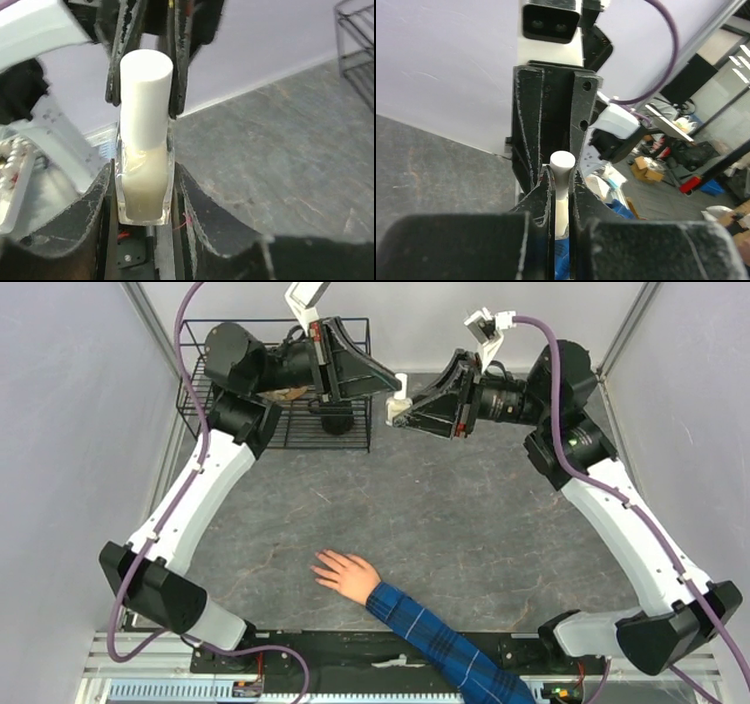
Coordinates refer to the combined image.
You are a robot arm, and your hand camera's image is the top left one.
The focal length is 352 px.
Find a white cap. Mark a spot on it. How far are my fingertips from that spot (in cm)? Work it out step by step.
Where the fingertips would meet: at (147, 172), depth ~ 14.9 cm
White cap: at (145, 101), depth ~ 10.5 cm
Ahead = object depth - fingertip depth = 10.5 - 14.9 = -4.4 cm
Right of the fingertips ~ 0.0 cm
Down from the fingertips ~ -2.7 cm
Total distance = sqrt(ahead**2 + right**2 + down**2) = sqrt((-4.4)**2 + 0.0**2 + (-2.7)**2) = 5.2 cm
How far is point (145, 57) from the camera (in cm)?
10.5
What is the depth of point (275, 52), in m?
0.836
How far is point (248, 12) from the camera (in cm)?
76.2
